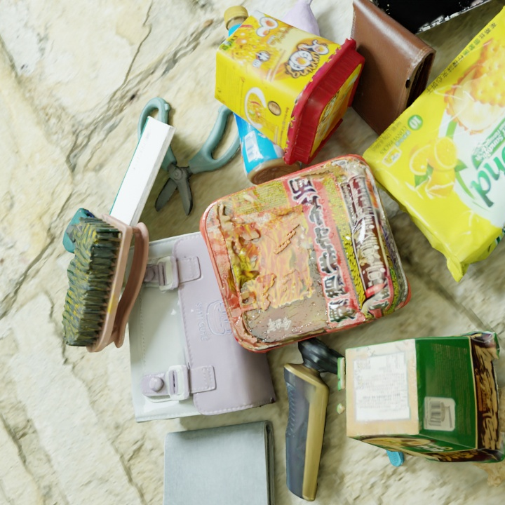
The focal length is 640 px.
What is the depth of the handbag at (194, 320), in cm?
71.1
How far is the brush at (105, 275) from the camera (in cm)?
67.2
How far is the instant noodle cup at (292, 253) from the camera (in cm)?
65.9
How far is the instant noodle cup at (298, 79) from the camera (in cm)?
65.8
